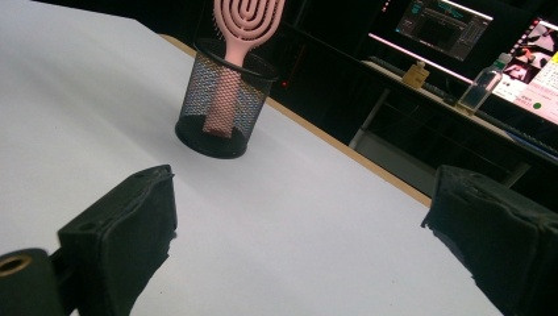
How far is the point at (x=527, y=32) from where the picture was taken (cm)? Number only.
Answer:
127.3
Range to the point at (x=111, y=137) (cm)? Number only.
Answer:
25.9
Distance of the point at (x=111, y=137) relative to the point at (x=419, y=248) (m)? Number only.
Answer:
0.336
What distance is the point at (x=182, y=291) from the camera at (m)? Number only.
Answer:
0.169
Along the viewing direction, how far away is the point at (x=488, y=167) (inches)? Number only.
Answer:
61.8
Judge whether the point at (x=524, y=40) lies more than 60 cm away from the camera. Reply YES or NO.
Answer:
YES
